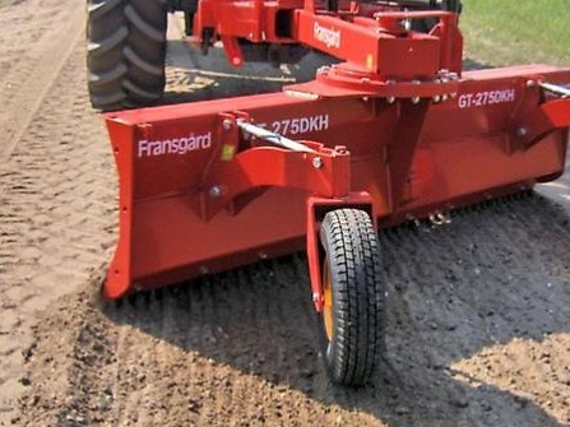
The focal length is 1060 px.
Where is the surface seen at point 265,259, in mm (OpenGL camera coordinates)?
(-83, -200, -4653)

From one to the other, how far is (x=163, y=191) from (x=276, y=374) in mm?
961

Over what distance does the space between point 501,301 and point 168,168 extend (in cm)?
150

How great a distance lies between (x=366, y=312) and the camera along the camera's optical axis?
3480 millimetres

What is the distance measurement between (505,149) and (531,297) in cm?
122

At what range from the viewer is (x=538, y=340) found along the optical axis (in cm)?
412

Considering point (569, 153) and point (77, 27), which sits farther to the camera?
point (77, 27)

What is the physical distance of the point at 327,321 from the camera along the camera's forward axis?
371cm

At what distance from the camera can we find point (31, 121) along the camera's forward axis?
692 cm

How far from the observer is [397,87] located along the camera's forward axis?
4190mm

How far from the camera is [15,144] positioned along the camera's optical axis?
20.9ft

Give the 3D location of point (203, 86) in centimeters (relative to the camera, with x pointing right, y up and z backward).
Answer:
(-62, 97, -805)

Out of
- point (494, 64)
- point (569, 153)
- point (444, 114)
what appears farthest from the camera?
point (494, 64)

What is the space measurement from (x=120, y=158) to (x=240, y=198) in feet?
1.74

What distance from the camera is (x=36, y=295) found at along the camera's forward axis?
4224 millimetres

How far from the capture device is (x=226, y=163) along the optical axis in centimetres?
428

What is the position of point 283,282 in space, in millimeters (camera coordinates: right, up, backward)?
(-5, -292, -4526)

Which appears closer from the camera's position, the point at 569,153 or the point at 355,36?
the point at 355,36

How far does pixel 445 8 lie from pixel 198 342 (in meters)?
1.72

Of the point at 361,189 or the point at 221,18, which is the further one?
the point at 221,18

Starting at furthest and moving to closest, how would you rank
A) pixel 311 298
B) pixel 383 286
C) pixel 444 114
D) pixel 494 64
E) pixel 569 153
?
pixel 494 64 → pixel 569 153 → pixel 444 114 → pixel 311 298 → pixel 383 286

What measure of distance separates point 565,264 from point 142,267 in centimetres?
200

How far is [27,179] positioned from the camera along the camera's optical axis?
5.68 meters
